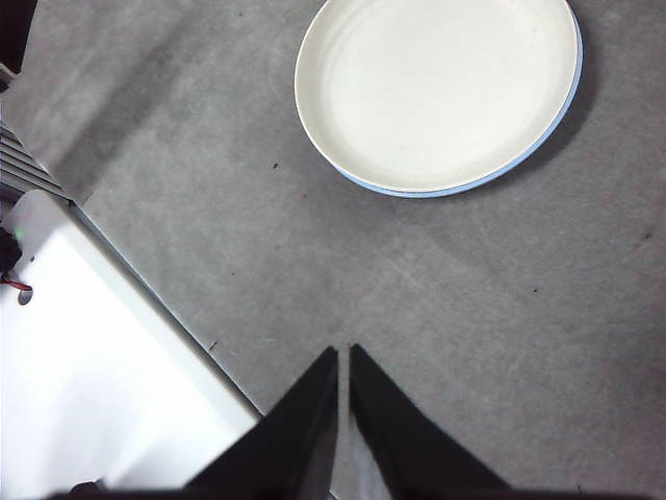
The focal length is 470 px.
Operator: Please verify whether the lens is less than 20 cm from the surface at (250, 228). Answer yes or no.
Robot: no
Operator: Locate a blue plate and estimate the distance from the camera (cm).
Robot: (566, 98), 30.3 cm
